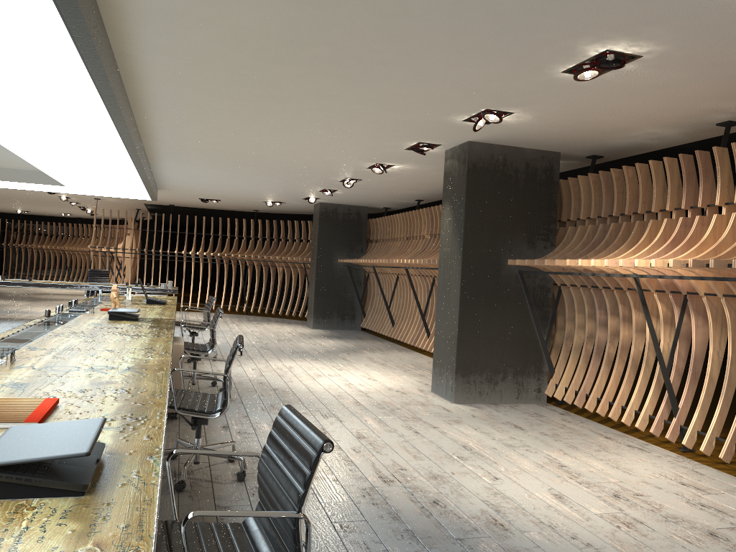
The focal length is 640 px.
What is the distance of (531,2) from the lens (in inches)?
130

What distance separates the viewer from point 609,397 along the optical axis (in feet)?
20.2

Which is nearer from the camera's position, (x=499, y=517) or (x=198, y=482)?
(x=499, y=517)

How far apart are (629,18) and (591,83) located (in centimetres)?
116

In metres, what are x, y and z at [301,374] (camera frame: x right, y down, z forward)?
(-0.83, 1.37, 7.98)

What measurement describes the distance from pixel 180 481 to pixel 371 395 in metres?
3.36

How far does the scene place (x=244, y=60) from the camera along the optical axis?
4501 mm

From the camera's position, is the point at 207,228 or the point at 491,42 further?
the point at 207,228

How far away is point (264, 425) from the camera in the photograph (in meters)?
5.31

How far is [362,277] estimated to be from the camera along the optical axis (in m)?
14.3

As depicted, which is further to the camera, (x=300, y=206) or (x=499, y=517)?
(x=300, y=206)

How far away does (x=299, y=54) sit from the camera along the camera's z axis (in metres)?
4.33

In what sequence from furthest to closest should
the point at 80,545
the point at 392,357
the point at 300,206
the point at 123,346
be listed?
the point at 300,206 > the point at 392,357 > the point at 123,346 > the point at 80,545

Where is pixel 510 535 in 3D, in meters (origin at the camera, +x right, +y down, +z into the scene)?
(0.75, 1.42, 3.34)

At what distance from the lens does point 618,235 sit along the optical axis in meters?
6.20

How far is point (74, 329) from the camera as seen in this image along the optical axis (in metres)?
4.96

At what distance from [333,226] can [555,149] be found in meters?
7.68

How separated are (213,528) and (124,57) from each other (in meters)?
3.66

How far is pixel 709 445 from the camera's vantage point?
491 centimetres

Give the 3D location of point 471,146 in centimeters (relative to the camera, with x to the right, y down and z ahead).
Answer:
(110, -125, 675)

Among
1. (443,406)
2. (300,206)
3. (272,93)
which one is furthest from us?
(300,206)

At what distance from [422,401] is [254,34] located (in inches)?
164

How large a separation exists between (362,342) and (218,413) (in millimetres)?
8121
